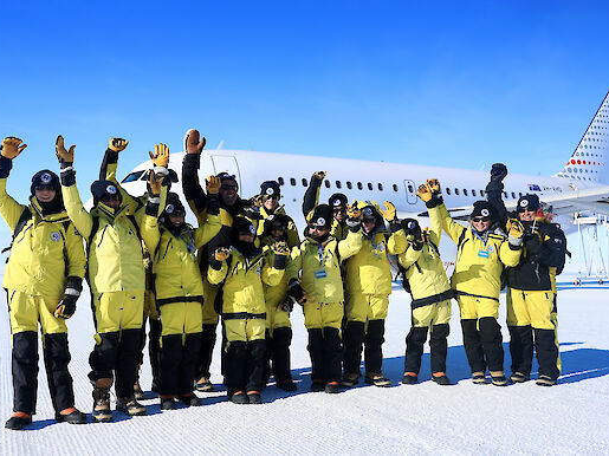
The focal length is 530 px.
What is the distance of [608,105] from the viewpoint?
88.5 ft

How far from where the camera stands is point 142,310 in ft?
12.9

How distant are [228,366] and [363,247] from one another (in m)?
1.68

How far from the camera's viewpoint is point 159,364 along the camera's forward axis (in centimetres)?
453

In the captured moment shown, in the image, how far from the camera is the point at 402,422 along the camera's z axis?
3.61 m

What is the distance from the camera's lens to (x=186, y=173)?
15.4 feet

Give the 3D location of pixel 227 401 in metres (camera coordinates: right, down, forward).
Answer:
(-0.64, 1.43, 4.33)

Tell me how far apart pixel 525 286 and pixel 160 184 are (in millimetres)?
3431

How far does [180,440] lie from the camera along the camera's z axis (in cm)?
328

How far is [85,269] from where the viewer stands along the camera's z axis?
3905mm

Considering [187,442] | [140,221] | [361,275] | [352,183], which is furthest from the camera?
[352,183]

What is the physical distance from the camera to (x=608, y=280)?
2325 cm

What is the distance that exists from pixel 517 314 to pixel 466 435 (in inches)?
82.5

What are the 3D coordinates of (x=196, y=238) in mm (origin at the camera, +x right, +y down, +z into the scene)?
(-909, 85, 4410)

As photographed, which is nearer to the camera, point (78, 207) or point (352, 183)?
point (78, 207)

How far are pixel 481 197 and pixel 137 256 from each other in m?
15.5

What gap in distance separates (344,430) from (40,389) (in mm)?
2940

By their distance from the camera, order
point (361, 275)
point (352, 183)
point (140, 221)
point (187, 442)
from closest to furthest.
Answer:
point (187, 442) → point (140, 221) → point (361, 275) → point (352, 183)

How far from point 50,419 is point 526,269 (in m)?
4.24

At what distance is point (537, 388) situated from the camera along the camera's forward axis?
185 inches

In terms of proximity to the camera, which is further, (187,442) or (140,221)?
(140,221)

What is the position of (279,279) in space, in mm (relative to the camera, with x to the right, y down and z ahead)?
(-213, 438, 4479)

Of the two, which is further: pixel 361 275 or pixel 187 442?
pixel 361 275
